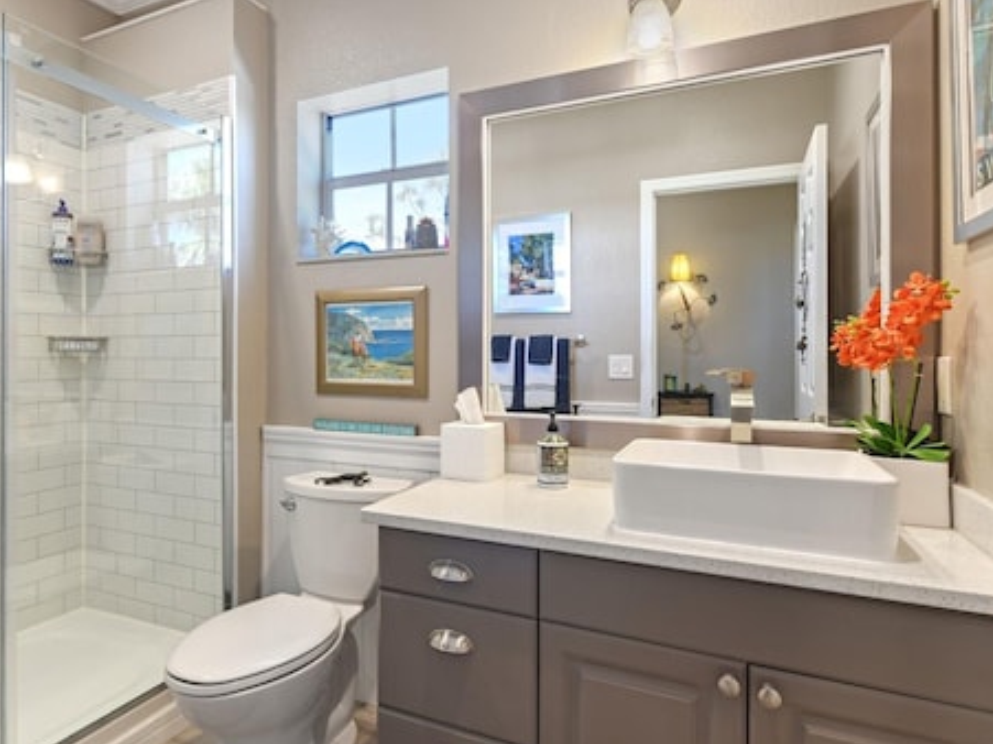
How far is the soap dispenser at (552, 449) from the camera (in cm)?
165.6
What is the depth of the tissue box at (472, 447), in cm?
173.8
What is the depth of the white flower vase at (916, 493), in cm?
124.7
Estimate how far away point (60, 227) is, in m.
2.285
